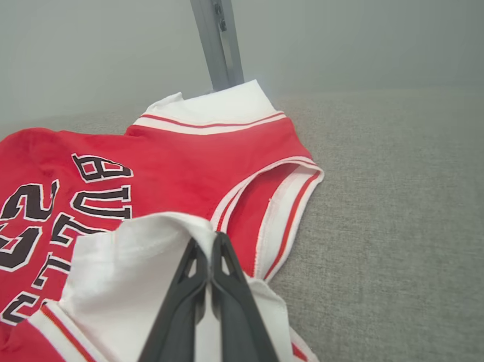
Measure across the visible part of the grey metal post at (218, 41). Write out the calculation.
Real size ~ 7.1 cm
Edge pixels: (202, 45), (237, 38)
Size in pixels = sqrt((237 - 202)**2 + (45 - 38)**2) = 36 px
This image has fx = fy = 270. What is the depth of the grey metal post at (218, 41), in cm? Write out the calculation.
Depth = focal length * real size / size in pixels = 270 * 7.1 / 36 = 53.2 cm
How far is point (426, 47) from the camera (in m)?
0.41
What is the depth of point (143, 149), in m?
0.24
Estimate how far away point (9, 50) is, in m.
0.70
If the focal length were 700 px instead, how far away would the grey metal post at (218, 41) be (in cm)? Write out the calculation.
Depth = focal length * real size / size in pixels = 700 * 7.1 / 36 = 138.1 cm
